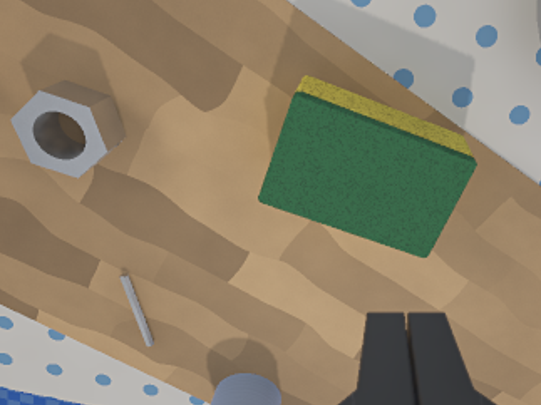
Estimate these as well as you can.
- distance from the sponge at x=365, y=168 to the nut at x=56, y=141: 156 mm
- the nut at x=56, y=141 camera distance: 267 mm
- closest to lens, the sponge at x=365, y=168 or point x=312, y=268: The sponge at x=365, y=168
- point x=14, y=213 camera distance: 305 mm
